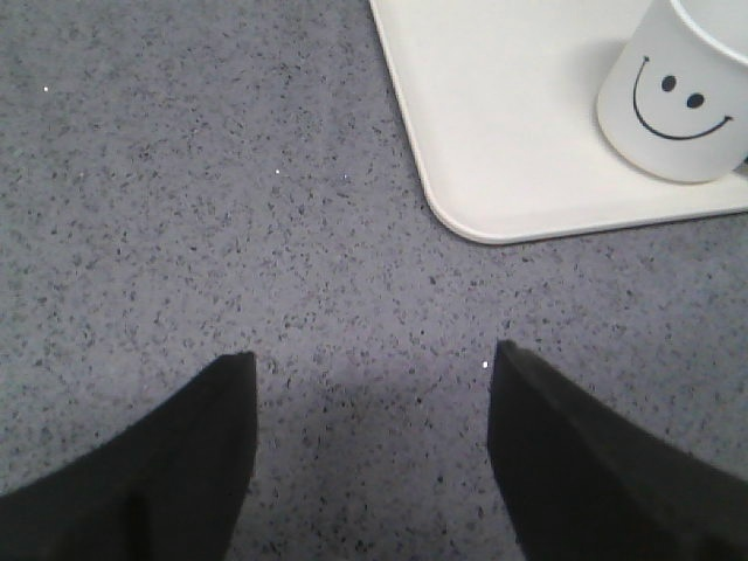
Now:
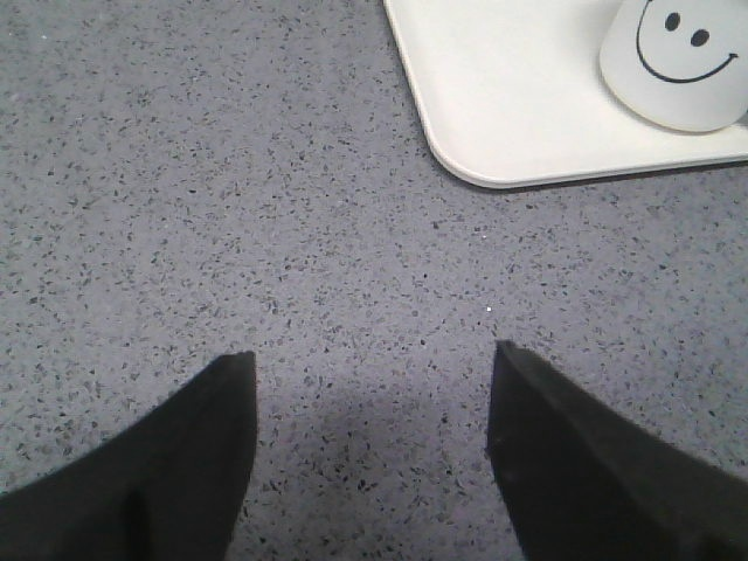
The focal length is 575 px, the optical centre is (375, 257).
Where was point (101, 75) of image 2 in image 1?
[102, 128]
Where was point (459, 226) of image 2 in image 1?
[456, 280]
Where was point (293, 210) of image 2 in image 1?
[293, 267]
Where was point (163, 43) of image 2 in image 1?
[164, 94]
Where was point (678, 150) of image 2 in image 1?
[672, 200]
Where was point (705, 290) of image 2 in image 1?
[697, 346]
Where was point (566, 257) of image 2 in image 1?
[560, 312]
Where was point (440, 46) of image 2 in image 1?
[438, 93]
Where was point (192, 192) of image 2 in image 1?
[193, 249]
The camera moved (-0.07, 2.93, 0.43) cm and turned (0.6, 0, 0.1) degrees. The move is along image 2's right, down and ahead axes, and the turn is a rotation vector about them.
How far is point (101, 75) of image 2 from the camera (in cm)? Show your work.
In image 1: (102, 128)
Lens distortion: small
With the camera's turn undone = (102, 128) rotated by (-0.6, 0, -0.1) degrees = (102, 135)
Parallax in y = 135 - 75 = 60 px
Pixels from centre = 135 - 257 = -122 px
Depth = (focal length * move down - pixels from centre * move ahead) / parallax = (575 * 2.93 - (-122) * 0.43) / 60 = (1684.75 - (-52.46)) / 60 = 1737.21 / 60 = 29.0 cm
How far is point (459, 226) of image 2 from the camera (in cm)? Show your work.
In image 1: (456, 280)
Lens distortion: small
With the camera's turn undone = (456, 280) rotated by (-0.6, 0, -0.1) degrees = (456, 286)
Parallax in y = 286 - 226 = 60 px
Pixels from centre = 286 - 257 = 29 px
Depth = (focal length * move down - pixels from centre * move ahead) / parallax = (575 * 2.93 - 29 * 0.43) / 60 = (1684.75 - 12.47) / 60 = 1672.28 / 60 = 27.9 cm
